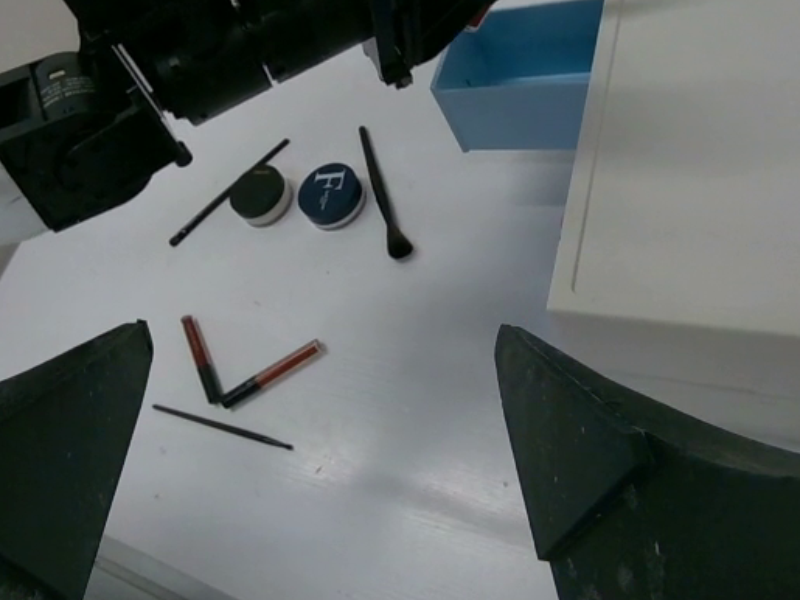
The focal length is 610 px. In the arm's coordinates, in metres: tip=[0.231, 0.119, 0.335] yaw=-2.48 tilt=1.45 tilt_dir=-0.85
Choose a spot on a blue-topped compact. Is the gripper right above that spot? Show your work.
Blue-topped compact: at (333, 195)
Where the gripper would land: (553, 532)
Offset right in the picture ≈ -0.146 m
Offset up in the picture ≈ 0.302 m
Picture right, in the arm's axes = (cos(yaw), sin(yaw)) = (cos(-2.48), sin(-2.48)) = (-0.789, -0.614)
Picture up, in the arm's axes = (-sin(yaw), cos(yaw)) = (0.614, -0.789)
Move = offset right * picture right + offset up * picture up = -0.146 * (-0.789, -0.614) + 0.302 * (0.614, -0.789) = (0.301, -0.149) m
New position = tip + move = (0.231, 0.119) + (0.301, -0.149) = (0.532, -0.030) m
Distance to move = sqrt(0.301^2 + (-0.149)^2) = 0.336 m
Lined up (within 0.02 m)? 0.336 >= 0.02, so no
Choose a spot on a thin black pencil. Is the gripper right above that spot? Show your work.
Thin black pencil: at (221, 426)
Where the gripper would land: (553, 532)
Offset right in the picture ≈ -0.267 m
Offset up in the picture ≈ 0.103 m
Picture right, in the arm's axes = (cos(yaw), sin(yaw)) = (cos(-2.48), sin(-2.48)) = (-0.789, -0.614)
Picture up, in the arm's axes = (-sin(yaw), cos(yaw)) = (0.614, -0.789)
Move = offset right * picture right + offset up * picture up = -0.267 * (-0.789, -0.614) + 0.103 * (0.614, -0.789) = (0.274, 0.083) m
New position = tip + move = (0.231, 0.119) + (0.274, 0.083) = (0.505, 0.202) m
Distance to move = sqrt(0.274^2 + 0.083^2) = 0.286 m
Lined up (within 0.02 m)? 0.286 >= 0.02, so no
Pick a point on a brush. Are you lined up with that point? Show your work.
Brush: at (382, 191)
Where the gripper would land: (553, 532)
Offset right in the picture ≈ -0.103 m
Offset up in the picture ≈ 0.306 m
Picture right, in the arm's axes = (cos(yaw), sin(yaw)) = (cos(-2.48), sin(-2.48)) = (-0.789, -0.614)
Picture up, in the arm's axes = (-sin(yaw), cos(yaw)) = (0.614, -0.789)
Move = offset right * picture right + offset up * picture up = -0.103 * (-0.789, -0.614) + 0.306 * (0.614, -0.789) = (0.269, -0.178) m
New position = tip + move = (0.231, 0.119) + (0.269, -0.178) = (0.500, -0.059) m
Distance to move = sqrt(0.269^2 + (-0.178)^2) = 0.323 m
Lined up (within 0.02 m)? 0.323 >= 0.02, so no
